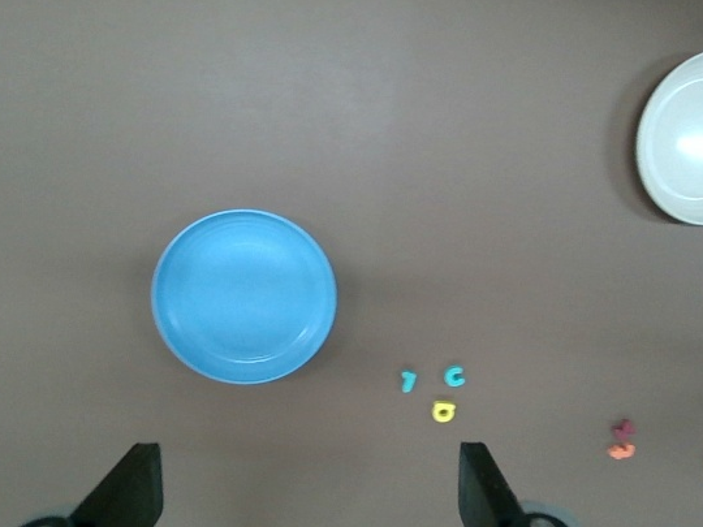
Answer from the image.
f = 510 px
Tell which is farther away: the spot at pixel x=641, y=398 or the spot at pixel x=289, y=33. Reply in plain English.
Farther: the spot at pixel x=641, y=398
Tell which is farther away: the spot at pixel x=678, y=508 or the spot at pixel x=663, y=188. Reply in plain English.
Farther: the spot at pixel x=678, y=508
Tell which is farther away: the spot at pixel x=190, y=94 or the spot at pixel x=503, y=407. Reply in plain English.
Farther: the spot at pixel x=503, y=407
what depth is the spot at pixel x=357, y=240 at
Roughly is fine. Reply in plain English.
Depth: 575mm.
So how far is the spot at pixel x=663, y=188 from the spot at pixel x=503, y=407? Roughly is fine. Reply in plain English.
Approximately 326mm.
